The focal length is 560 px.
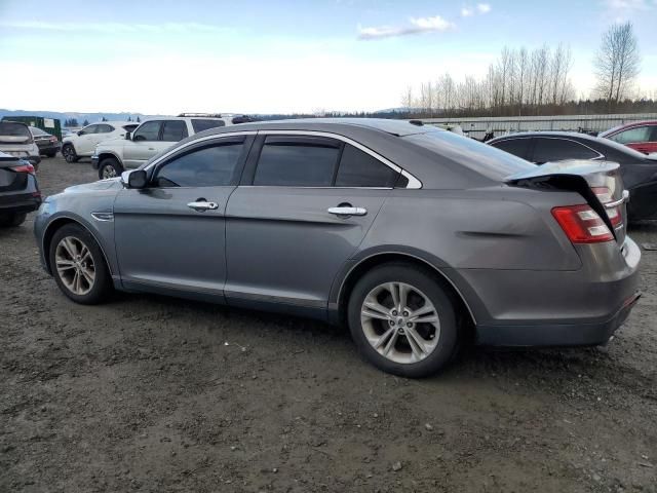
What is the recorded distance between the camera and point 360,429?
9.87 ft

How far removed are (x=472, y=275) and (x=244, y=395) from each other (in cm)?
154

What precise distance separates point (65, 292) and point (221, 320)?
5.39 feet

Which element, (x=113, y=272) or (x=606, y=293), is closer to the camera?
(x=606, y=293)

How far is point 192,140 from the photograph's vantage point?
14.6 ft

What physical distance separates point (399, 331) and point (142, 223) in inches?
91.5

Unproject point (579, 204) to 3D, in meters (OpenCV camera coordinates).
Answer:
(1.38, -0.23, 3.08)

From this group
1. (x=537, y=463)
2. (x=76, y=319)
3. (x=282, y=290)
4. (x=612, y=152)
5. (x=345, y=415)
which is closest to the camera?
(x=537, y=463)

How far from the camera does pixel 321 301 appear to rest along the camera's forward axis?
376 cm

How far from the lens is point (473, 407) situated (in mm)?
3219

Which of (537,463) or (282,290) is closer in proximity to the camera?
(537,463)

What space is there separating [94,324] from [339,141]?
101 inches

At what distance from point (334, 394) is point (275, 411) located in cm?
39

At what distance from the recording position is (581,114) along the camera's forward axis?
1583 inches

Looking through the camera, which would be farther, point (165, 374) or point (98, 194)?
point (98, 194)

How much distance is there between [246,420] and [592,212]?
88.6 inches

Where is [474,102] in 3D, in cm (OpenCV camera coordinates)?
(1223, -1206, 4672)

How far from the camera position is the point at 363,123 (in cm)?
396

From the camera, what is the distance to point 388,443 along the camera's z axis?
2.88m

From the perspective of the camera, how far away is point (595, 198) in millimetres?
3135

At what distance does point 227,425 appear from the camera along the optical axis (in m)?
3.07

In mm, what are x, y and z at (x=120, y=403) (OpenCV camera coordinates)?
(-1240, 934, 3334)

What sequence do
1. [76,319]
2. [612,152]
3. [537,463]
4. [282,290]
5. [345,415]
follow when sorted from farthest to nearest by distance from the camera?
[612,152] > [76,319] > [282,290] > [345,415] > [537,463]
